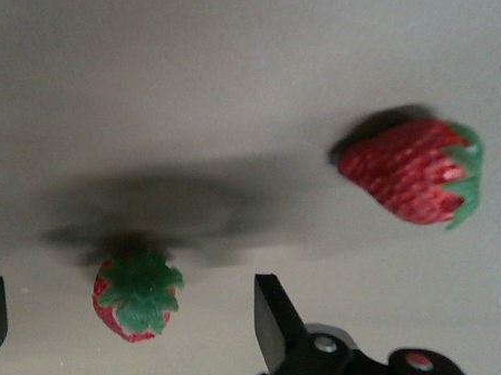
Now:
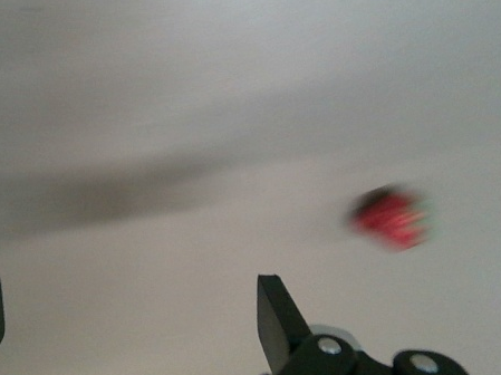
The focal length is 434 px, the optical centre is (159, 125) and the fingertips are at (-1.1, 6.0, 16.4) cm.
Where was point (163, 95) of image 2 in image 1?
out of view
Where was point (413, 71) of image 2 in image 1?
out of view
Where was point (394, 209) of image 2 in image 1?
[439, 143]
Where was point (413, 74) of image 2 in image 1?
out of view
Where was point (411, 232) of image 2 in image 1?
[445, 198]
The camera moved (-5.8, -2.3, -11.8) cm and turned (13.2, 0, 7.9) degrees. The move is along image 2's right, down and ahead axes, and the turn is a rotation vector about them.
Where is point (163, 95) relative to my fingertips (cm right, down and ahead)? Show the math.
In image 1: out of view, so can't triangulate
Depth by eye ≈ 21.9 cm
Right of the camera = (x - centre x) · depth / focal length = (163 - 159) · 21.9 / 434 = 0.2 cm
Down from the camera = (y - centre y) · depth / focal length = (95 - 125) · 21.9 / 434 = -1.5 cm
Offset = (right, down, depth) - fingertips = (0.2, -1.5, 21.9) - (-1.1, 6.0, 16.4) = (1.3, -7.5, 5.5) cm
Between the fingers? no
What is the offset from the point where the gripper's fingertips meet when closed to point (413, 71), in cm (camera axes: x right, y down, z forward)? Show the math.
In image 1: out of view, so can't triangulate
Depth by eye ≈ 22.5 cm
Right of the camera ≈ 13.4 cm
Down from the camera ≈ -2.8 cm
Offset = (right, down, depth) - fingertips = (13.4, -2.8, 22.5) - (-1.1, 6.0, 16.4) = (14.5, -8.8, 6.1) cm
Between the fingers? no
